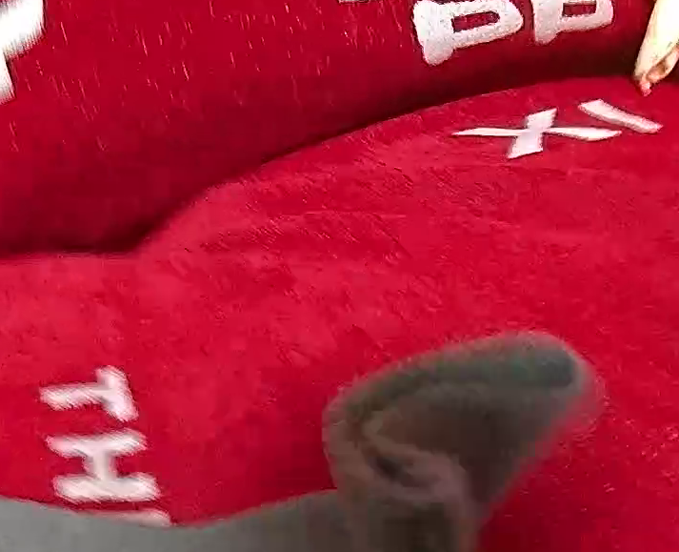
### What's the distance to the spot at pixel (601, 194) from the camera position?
Approximately 0.218 m

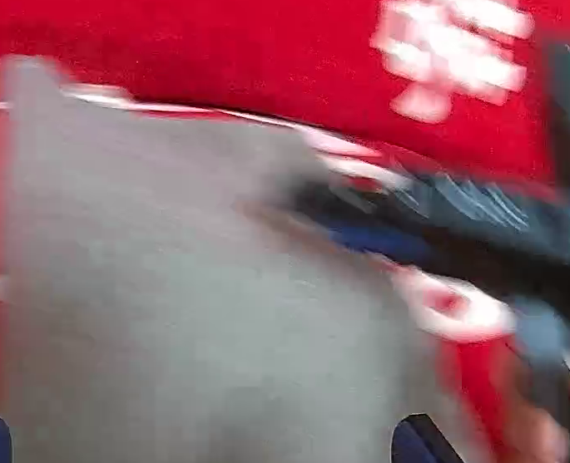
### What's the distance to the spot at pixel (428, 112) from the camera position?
Approximately 0.464 m

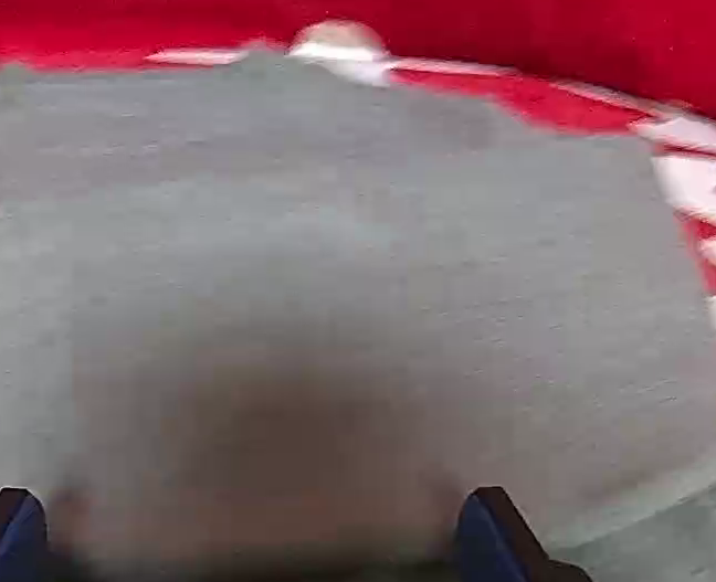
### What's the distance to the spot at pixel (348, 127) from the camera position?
Approximately 0.249 m

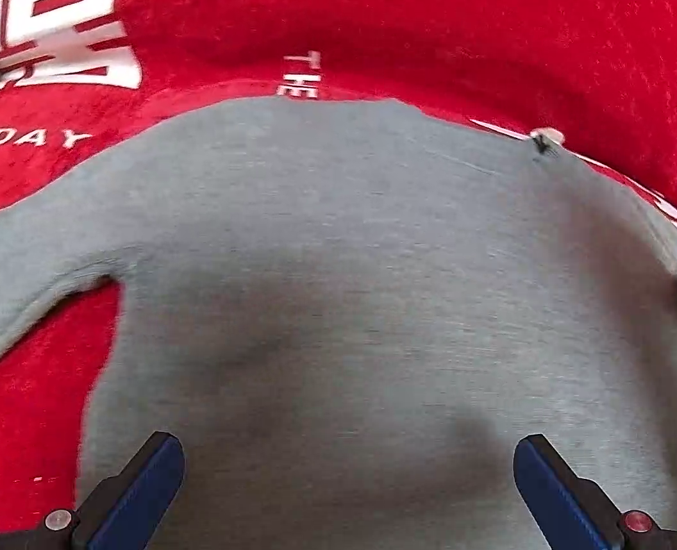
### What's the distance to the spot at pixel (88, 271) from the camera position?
Approximately 0.139 m

